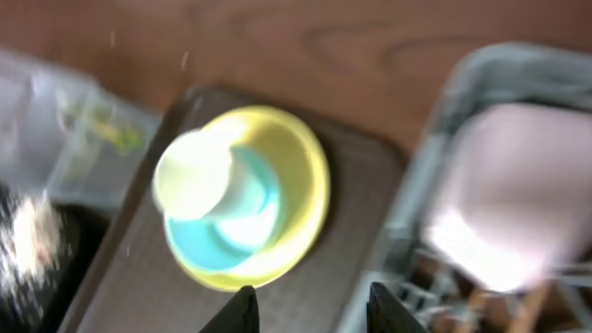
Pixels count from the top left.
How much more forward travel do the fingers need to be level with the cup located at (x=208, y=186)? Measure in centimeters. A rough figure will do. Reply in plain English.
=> Depth-wise, along the approach, the cup located at (x=208, y=186) lies in front of the fingers by 18 centimeters.
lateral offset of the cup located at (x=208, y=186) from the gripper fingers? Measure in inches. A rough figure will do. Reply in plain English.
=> The lateral move that lines the hand up with the cup located at (x=208, y=186) is 3 inches left.
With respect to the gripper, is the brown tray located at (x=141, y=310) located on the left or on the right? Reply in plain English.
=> Compared with the jaws, the brown tray located at (x=141, y=310) is off to the left.
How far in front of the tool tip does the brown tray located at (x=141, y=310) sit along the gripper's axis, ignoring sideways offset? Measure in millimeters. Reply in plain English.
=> The approach depth from the fingertips to the brown tray located at (x=141, y=310) is about 218 millimeters.
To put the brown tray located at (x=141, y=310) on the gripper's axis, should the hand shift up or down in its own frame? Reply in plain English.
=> In the end effector's frame, pointing straight at the brown tray located at (x=141, y=310) requires the gripper to move down.
